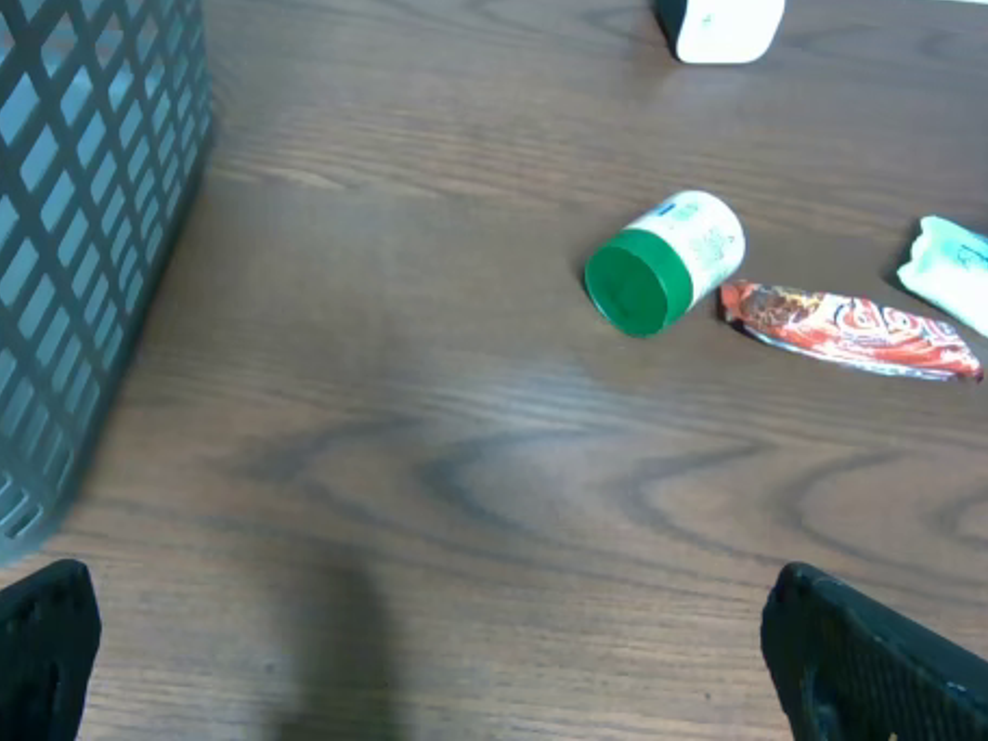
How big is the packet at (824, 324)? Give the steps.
Physical size ~ 17.2 cm
Opposite edges: (722, 299), (978, 363)
Size in the image = sqrt((978 - 722)**2 + (363 - 299)**2) = 264 px
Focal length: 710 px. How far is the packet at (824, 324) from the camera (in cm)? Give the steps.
Depth = focal length * physical size / size in the image = 710 * 17.2 / 264 = 46.3 cm
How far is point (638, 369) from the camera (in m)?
0.457
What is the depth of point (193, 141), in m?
0.457
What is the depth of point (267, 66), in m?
0.580
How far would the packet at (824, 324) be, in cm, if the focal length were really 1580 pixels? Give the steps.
Depth = focal length * physical size / size in the image = 1580 * 17.2 / 264 = 102.9 cm
